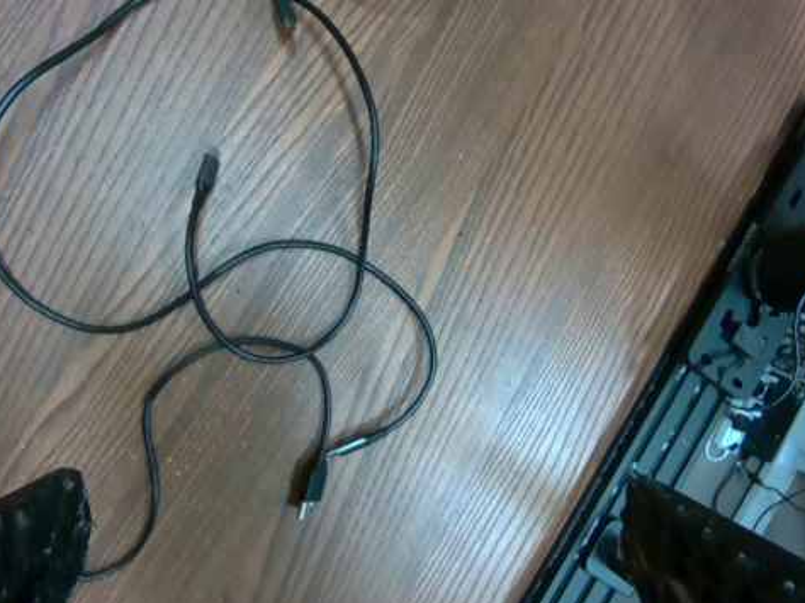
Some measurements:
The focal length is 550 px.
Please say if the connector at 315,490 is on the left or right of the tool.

left

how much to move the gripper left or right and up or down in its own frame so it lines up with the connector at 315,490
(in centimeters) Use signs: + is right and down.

-3.3, 20.2

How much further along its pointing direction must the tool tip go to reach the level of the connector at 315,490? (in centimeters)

20.8

